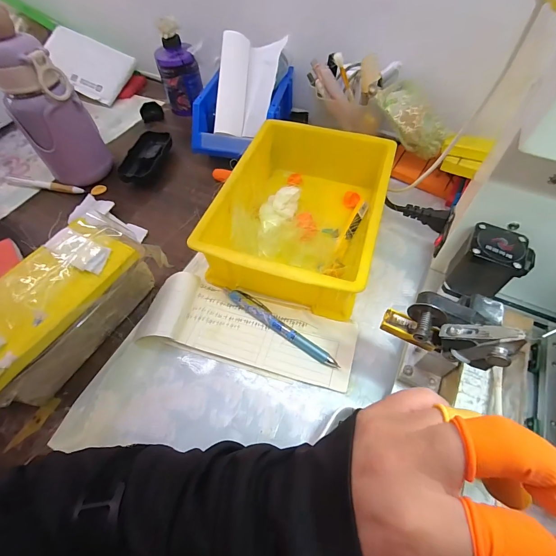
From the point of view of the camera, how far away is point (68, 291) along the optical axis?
267 millimetres

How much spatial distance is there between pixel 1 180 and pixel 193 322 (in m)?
0.418

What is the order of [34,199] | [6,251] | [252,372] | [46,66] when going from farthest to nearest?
[34,199]
[6,251]
[46,66]
[252,372]

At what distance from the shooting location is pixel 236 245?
1.108 ft

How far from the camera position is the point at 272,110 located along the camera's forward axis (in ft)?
1.463

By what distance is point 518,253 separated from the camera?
0.258 meters

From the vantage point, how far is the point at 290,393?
303mm

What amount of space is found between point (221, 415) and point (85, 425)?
0.402ft

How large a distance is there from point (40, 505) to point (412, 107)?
1.646 feet

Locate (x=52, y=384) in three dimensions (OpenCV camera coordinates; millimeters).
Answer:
(-208, 98, 295)

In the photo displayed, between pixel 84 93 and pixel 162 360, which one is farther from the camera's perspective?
pixel 84 93

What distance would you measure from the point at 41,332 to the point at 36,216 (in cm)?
28.0

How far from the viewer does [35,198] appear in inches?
18.70

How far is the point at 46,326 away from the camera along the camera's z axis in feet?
0.838

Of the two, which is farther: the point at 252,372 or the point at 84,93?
the point at 84,93

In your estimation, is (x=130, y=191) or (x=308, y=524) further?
(x=130, y=191)

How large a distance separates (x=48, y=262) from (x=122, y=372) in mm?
123

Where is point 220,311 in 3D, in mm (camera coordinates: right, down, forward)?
(-63, 36, 349)

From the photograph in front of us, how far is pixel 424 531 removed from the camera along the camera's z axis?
0.336 ft

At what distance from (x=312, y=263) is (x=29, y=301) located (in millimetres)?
273

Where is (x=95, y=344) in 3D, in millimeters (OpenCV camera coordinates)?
(-185, 67, 325)

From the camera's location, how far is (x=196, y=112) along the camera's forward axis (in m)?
0.461

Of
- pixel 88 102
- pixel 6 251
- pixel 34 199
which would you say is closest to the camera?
pixel 6 251
